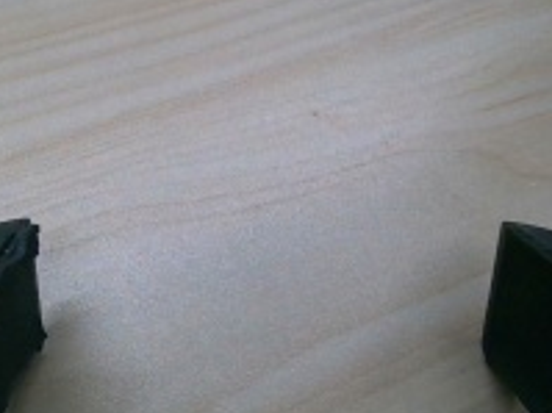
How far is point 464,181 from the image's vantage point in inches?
4.88

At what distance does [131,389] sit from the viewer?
0.318 ft

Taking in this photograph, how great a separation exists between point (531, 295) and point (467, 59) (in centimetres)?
7.2

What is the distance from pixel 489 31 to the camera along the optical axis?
0.146 metres

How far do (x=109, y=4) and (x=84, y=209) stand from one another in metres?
0.056

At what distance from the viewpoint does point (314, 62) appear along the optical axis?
136 millimetres

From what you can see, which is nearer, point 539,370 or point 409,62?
point 539,370

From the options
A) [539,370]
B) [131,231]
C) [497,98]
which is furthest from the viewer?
[497,98]

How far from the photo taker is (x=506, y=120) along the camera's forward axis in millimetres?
133

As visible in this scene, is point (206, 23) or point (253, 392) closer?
point (253, 392)

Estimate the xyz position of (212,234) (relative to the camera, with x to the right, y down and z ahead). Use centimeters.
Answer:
(-1.2, 0.5, 11.3)

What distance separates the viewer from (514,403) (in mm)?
103

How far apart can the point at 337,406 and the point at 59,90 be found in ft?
0.279

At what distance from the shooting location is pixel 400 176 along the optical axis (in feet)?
0.405

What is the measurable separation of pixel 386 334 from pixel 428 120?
0.160ft

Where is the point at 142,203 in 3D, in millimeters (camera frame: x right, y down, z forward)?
(-26, -1, 114)

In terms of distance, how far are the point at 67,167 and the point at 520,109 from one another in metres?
0.096

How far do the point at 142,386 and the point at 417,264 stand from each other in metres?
0.054

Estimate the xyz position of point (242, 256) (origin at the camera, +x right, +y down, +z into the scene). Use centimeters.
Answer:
(-0.6, 0.9, 11.1)

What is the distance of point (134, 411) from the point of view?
9.5 centimetres

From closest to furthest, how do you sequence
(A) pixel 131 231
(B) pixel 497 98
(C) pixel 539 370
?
(C) pixel 539 370
(A) pixel 131 231
(B) pixel 497 98

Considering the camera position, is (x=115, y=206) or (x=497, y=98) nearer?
(x=115, y=206)

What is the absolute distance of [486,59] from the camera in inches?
5.56
